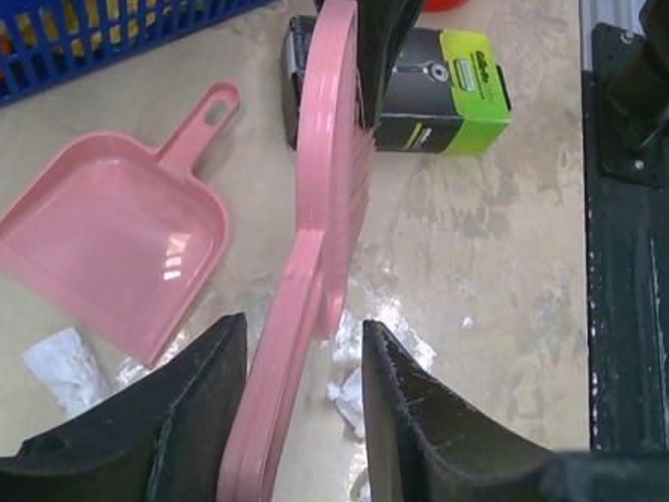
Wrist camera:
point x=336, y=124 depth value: 0.174 m
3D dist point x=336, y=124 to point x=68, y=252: 0.309 m
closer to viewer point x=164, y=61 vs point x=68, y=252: point x=68, y=252
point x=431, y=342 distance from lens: 0.455 m
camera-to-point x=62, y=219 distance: 0.423 m
